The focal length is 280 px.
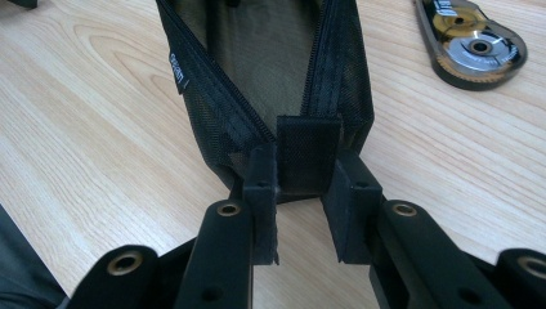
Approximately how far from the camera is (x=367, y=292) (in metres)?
0.13

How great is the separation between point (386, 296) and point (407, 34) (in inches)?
7.80

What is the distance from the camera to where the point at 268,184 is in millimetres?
76

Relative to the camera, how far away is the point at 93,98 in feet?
0.69

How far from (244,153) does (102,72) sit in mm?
185

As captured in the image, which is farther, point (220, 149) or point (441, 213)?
point (441, 213)

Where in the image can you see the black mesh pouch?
(271, 83)

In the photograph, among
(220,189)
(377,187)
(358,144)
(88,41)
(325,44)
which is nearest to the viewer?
(377,187)

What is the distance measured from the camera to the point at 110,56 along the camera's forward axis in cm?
23.2

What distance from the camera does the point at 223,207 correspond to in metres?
0.07

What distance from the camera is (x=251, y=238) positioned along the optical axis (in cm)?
6.3

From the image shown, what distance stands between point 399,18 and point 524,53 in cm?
8.3

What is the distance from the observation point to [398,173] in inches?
6.09

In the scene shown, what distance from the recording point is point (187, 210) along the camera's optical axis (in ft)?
0.52

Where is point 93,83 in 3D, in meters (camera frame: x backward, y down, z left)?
(-0.219, -0.056, 0.141)

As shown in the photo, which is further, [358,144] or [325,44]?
[358,144]

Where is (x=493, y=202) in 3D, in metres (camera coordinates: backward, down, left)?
(-0.142, 0.025, -0.113)

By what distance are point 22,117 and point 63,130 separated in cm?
4.2
